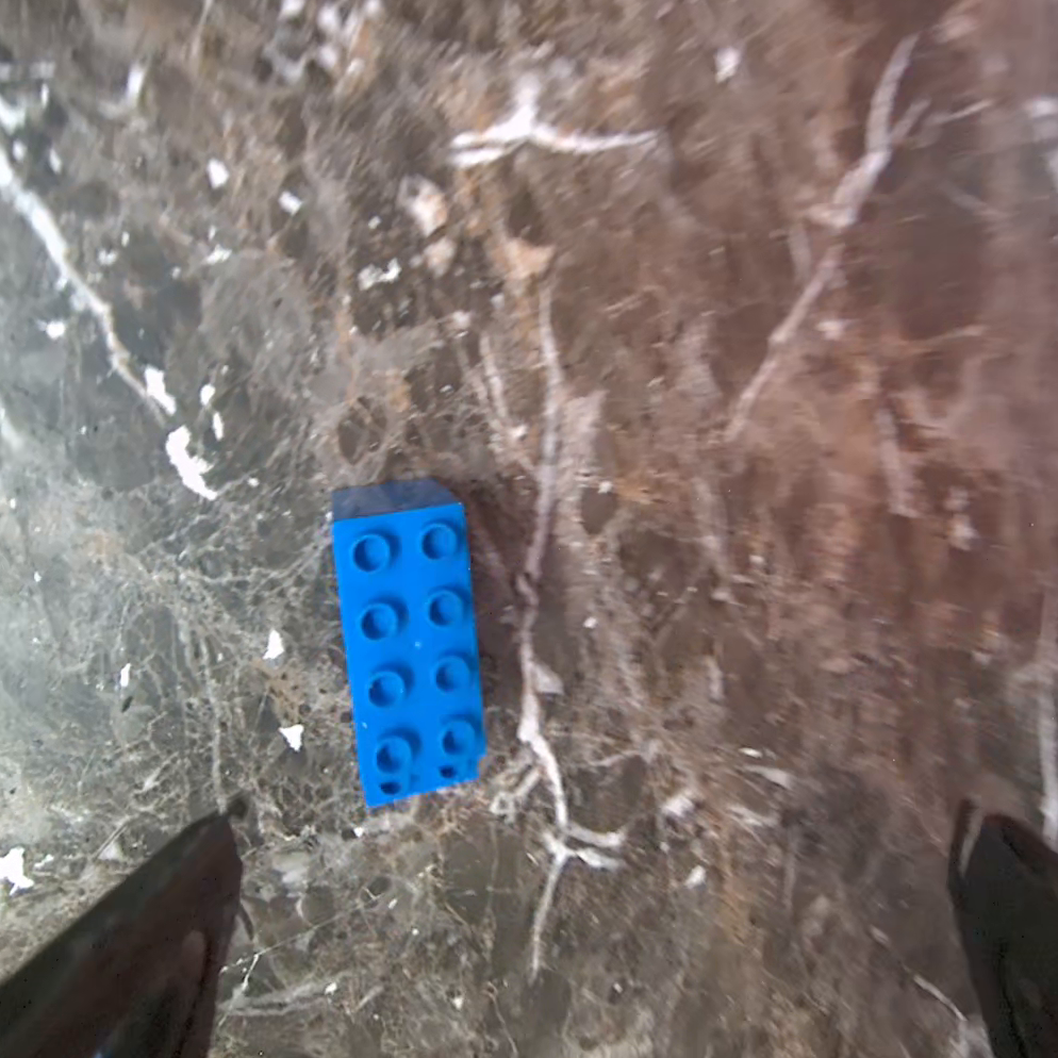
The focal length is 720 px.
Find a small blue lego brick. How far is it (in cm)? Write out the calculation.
Position in the image: (397, 524)
Opposite edges: (344, 648), (475, 634)
Size in pixels = sqrt((475 - 344)^2 + (648 - 634)^2) = 132 px
Actual size ≈ 3.2 cm
Distance = focal length * actual size / size in pixels = 720 * 3.2 / 132 = 17.5 cm
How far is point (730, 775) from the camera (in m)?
0.28
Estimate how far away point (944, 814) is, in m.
0.33
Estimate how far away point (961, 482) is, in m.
0.31
